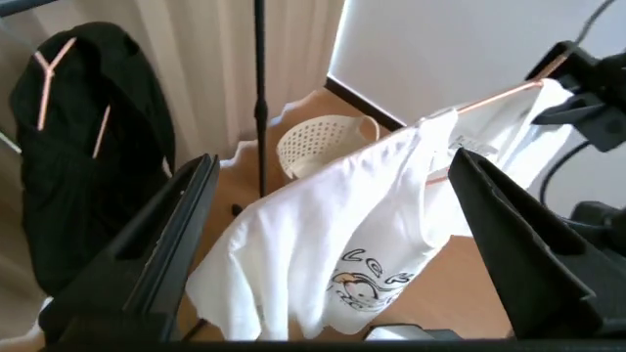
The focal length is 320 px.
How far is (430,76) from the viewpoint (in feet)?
4.35

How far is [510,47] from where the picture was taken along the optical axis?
1.06m

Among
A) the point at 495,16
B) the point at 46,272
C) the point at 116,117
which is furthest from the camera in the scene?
the point at 495,16

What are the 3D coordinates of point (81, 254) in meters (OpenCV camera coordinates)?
(-0.265, 0.090, 0.362)

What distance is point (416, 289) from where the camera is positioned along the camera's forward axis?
1241 mm

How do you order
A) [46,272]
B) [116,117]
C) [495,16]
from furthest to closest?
1. [495,16]
2. [116,117]
3. [46,272]

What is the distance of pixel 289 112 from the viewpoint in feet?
5.48

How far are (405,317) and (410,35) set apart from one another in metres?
1.10

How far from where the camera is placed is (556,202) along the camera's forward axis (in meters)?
1.30

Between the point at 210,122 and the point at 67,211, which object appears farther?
the point at 210,122

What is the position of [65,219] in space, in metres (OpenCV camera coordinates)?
(-0.271, 0.047, 0.345)

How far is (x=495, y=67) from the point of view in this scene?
3.713 feet

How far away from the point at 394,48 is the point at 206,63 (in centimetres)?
81.0

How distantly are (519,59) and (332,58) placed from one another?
851 millimetres

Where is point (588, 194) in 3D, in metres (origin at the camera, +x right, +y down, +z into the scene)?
(1.056, 0.066, 1.189)

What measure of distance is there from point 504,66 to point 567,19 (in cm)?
21.7

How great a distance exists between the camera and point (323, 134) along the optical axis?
1.42 meters

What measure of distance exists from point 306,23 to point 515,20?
721 millimetres

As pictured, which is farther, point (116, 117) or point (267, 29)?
point (267, 29)

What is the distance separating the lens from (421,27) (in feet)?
4.01

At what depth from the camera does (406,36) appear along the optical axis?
4.220ft

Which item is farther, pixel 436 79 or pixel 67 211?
pixel 436 79

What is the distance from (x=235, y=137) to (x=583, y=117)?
4.105ft
